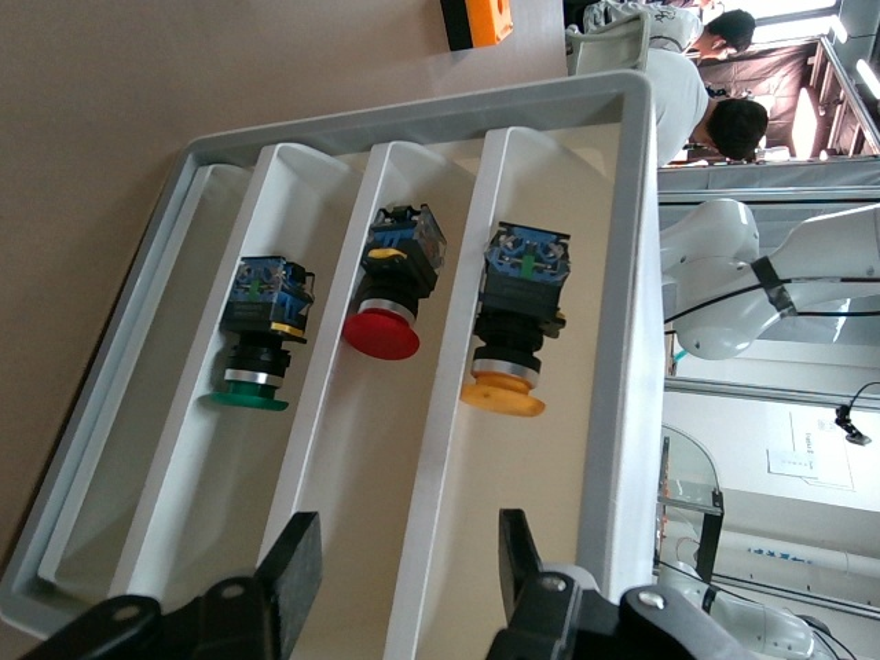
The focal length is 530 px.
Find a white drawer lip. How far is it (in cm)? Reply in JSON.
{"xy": [634, 275], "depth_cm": 19.6}
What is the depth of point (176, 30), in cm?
33.5
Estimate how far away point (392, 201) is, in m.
0.289
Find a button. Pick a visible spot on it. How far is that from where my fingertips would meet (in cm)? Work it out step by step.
Where the fingertips would meet: at (410, 537), depth ≈ 16.4 cm
Button: at (505, 392), depth ≈ 21.8 cm
Forward = object depth − fingertip depth = 21.8 − 16.4 = 5.4 cm
Right of the fingertips ≈ 3.5 cm
Down from the fingertips ≈ -3.9 cm
Distance = √(forward² + right² + down²) = √(5.4² + 3.5² + (-3.9)²) = 7.5 cm
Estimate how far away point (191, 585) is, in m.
0.246
